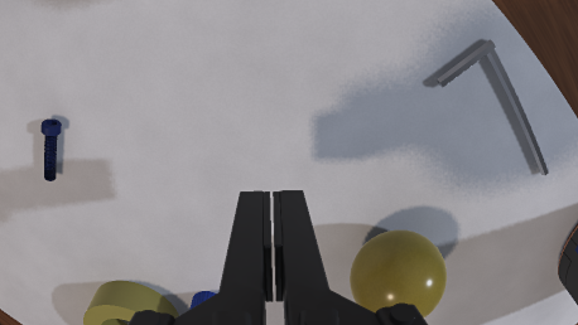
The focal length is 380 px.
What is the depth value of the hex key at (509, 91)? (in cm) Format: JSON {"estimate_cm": 13.7}
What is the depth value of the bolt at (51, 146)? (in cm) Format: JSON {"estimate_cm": 14.4}
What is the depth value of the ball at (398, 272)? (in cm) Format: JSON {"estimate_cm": 13.8}
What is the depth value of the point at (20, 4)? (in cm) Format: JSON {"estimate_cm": 12.2}
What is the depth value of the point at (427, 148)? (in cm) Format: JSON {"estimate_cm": 15.3}
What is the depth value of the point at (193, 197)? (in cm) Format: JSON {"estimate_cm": 16.3}
